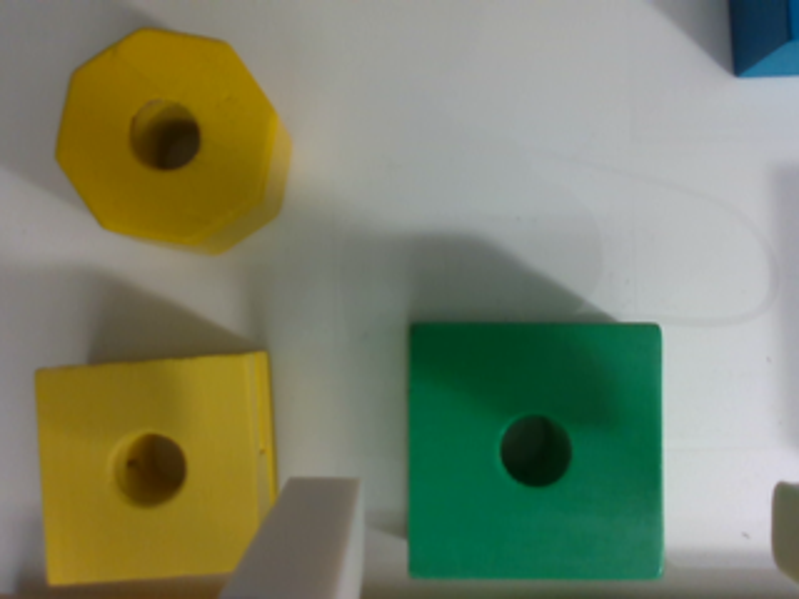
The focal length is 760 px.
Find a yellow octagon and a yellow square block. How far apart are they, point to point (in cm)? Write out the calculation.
Yellow octagon: pixel (173, 150), depth ≈ 20.6 cm
Yellow square block: pixel (158, 480), depth ≈ 19.7 cm
Offset across the image ≈ 8.6 cm
Depth offset = 20.6 − 19.7 = 0.9 cm
Straight-line distance = √(offset across the image² + depth offset²) = √(8.6² + 0.9²) = 8.6 cm
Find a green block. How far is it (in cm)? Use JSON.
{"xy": [583, 440], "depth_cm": 3.9}
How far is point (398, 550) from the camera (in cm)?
20.9
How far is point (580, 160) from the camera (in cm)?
21.3
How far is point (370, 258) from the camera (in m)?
0.211
